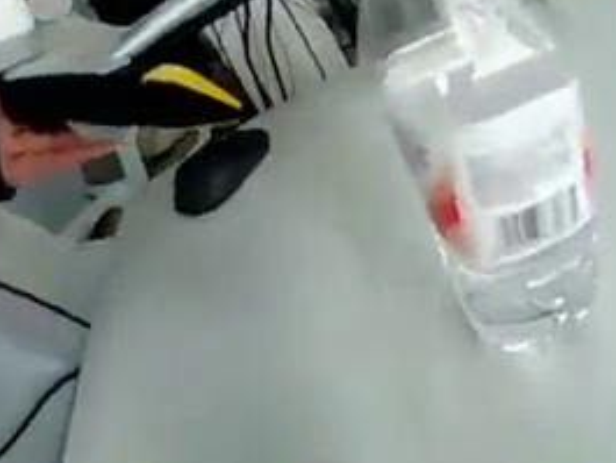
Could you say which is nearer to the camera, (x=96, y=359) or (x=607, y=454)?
(x=607, y=454)

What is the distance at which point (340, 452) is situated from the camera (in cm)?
18.2

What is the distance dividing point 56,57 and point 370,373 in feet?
0.745

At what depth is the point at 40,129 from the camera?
0.237 m

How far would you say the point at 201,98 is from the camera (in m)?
0.200

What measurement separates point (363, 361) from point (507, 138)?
5.18 inches

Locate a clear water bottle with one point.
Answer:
(484, 140)

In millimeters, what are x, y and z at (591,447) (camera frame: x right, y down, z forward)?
(102, 68, 138)

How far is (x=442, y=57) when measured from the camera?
0.356 ft

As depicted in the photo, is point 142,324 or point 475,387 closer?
point 475,387

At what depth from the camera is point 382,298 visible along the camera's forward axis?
23.7 centimetres

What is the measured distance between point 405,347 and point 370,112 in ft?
0.775

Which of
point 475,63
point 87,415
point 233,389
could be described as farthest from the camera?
point 87,415

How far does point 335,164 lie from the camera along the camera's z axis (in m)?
0.354

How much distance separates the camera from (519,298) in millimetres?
153

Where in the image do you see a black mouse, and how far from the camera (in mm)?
[221,168], 399 mm

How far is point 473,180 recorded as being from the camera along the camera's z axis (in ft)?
0.403

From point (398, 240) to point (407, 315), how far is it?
0.053 metres

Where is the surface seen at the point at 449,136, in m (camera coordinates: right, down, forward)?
(0.035, -0.025, 0.118)
